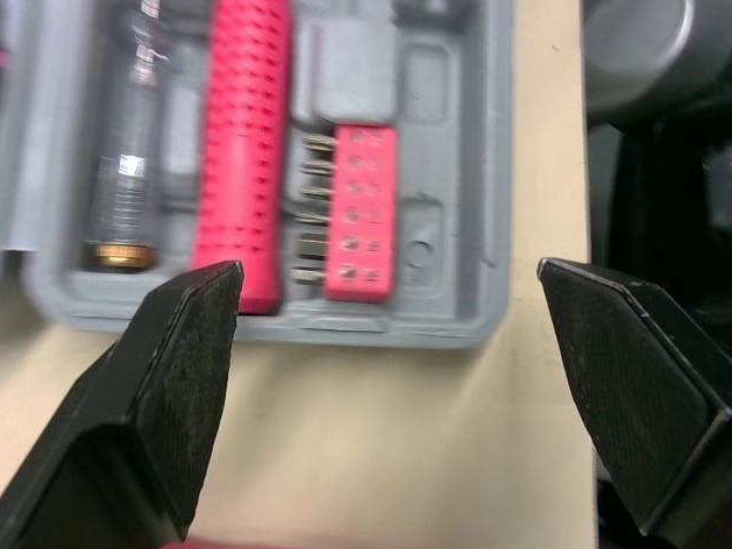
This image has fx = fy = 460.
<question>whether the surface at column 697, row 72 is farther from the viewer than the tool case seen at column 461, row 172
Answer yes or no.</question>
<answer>yes</answer>
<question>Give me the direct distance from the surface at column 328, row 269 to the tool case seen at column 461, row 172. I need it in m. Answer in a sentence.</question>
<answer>The 3D distance between the surface at column 328, row 269 and the tool case seen at column 461, row 172 comes to 0.050 meters.</answer>
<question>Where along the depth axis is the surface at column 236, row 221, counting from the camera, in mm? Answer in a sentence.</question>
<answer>Looking through the camera, the surface at column 236, row 221 is about 117 millimeters away.</answer>
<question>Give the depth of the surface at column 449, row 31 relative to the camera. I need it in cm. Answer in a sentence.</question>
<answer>In this image, the depth of the surface at column 449, row 31 is roughly 13.8 centimeters.</answer>
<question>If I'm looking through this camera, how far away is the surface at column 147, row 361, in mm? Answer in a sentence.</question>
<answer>From where the picture was taken, the surface at column 147, row 361 is about 61 millimeters away.</answer>
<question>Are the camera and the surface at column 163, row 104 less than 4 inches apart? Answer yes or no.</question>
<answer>no</answer>
